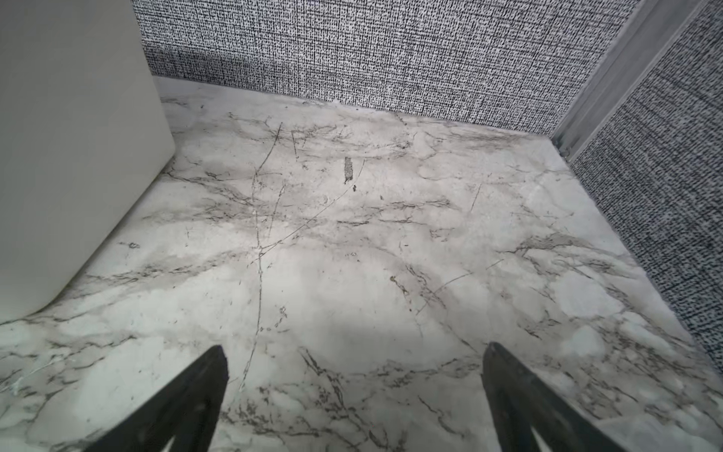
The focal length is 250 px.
**Of the two, the point at (x=537, y=347) and the point at (x=603, y=242), which is closest to the camera?**
point at (x=537, y=347)

**what's the real distance the point at (x=289, y=182) to the point at (x=609, y=189)
Give it in centimeters.**
43.5

**I'd like the distance from the camera to the point at (x=620, y=27). Give it in centimeters.**
32.9

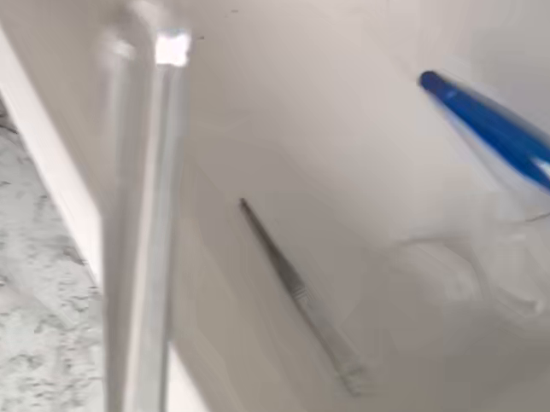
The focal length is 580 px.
**what's the real distance the point at (x=321, y=295) to the point at (x=416, y=34)
Give it in centimeters.**
15.9

**I'd like the distance from the camera to the point at (x=361, y=234). Give it in centimeters.**
35.8

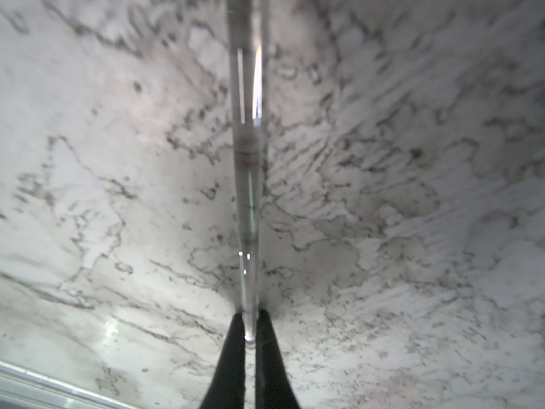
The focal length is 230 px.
**what's the real distance the point at (x=113, y=203) to the point at (x=185, y=190)
Give it in centimeters.**
2.2

**I'd like the distance from the camera to the point at (x=198, y=382). Give it in centimeters.**
13.5

